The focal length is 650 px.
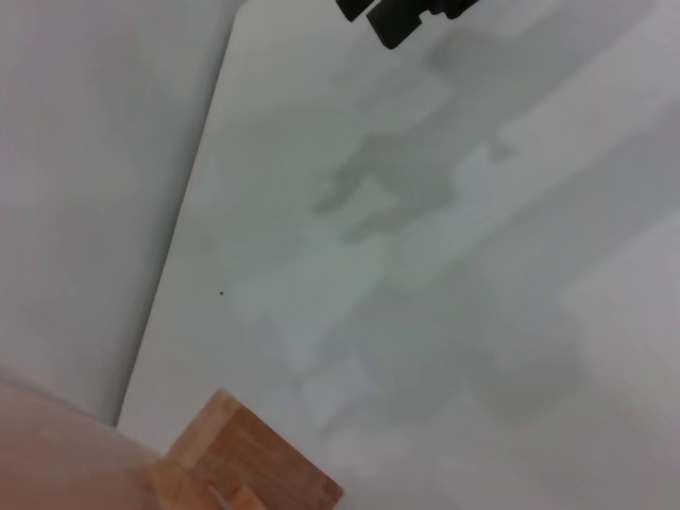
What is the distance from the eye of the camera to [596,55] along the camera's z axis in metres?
0.452

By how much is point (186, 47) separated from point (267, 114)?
9.8 centimetres

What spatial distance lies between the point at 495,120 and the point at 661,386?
0.685ft

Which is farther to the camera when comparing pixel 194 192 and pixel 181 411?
pixel 194 192

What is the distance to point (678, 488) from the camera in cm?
30.2

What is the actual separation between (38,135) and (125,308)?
128 millimetres

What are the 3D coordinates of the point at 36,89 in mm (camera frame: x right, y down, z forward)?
(-183, -104, 405)

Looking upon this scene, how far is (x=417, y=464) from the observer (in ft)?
1.135

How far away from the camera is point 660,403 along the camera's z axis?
0.324 metres

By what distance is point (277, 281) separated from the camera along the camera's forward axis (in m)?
0.441

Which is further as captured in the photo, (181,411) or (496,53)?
(496,53)

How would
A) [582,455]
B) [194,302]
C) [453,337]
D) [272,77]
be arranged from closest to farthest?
[582,455]
[453,337]
[194,302]
[272,77]

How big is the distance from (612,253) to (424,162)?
0.141 meters

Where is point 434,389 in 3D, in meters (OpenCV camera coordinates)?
(0.057, 0.074, 0.365)

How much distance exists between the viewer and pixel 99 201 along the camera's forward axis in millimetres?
443

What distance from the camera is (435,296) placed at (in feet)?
1.296

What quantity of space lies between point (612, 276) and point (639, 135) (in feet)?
0.338

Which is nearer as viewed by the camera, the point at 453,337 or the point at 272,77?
the point at 453,337

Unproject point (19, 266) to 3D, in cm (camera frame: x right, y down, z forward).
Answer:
(-18.1, 0.5, 37.8)

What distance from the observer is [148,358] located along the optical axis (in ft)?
1.451

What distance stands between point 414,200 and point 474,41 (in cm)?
15.0

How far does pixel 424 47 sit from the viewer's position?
515mm

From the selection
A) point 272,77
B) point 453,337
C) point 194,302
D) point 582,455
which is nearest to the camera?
point 582,455
